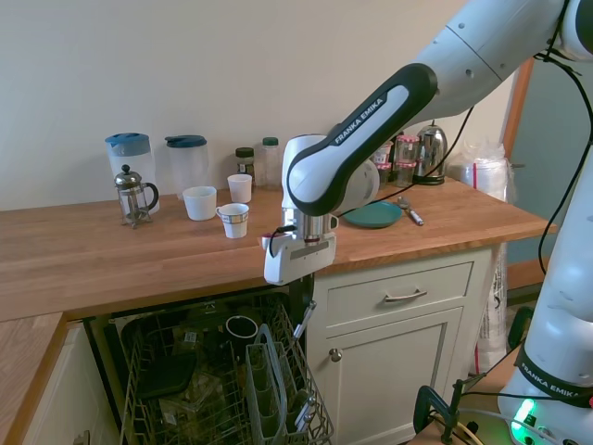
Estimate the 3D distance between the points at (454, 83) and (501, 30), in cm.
7.4
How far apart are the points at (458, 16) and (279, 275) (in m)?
0.447
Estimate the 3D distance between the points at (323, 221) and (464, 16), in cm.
36.8
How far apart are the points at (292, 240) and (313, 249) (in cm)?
8.1
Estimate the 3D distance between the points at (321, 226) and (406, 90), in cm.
28.3
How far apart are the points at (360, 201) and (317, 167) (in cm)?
11.8
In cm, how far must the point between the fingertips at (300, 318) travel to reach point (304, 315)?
0.9
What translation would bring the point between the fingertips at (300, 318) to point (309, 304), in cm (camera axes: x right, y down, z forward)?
1.6, -2.7, 0.0
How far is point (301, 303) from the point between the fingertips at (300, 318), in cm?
4.2
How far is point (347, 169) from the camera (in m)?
0.508
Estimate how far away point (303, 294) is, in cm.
70.1
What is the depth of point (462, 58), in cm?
45.9
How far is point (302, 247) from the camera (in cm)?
67.4
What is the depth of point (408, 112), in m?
0.470
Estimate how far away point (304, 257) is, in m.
0.678
